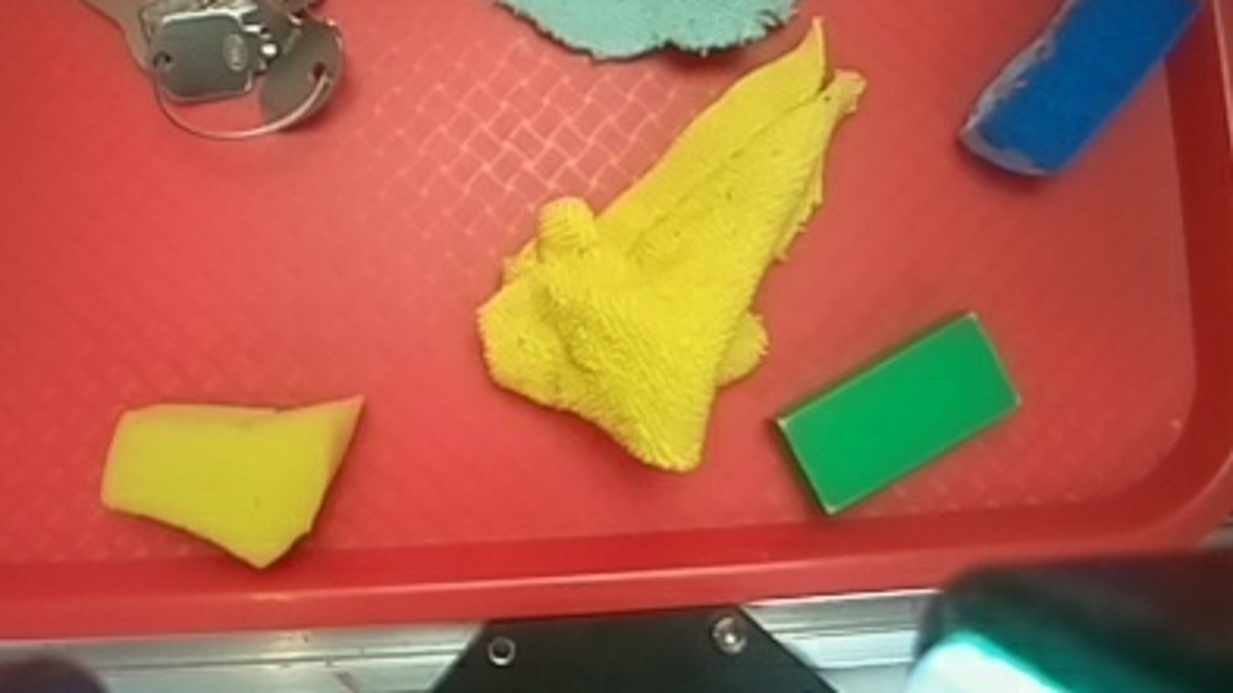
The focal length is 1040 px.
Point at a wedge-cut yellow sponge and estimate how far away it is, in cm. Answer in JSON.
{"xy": [230, 475], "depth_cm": 26.6}
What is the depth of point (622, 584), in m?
0.265
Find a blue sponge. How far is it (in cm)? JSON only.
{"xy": [1080, 70], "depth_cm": 27.2}
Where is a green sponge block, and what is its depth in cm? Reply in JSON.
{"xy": [895, 415], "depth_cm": 27.2}
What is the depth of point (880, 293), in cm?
28.7
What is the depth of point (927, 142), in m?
0.289
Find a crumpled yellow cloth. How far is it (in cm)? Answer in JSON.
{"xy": [663, 290], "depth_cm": 27.1}
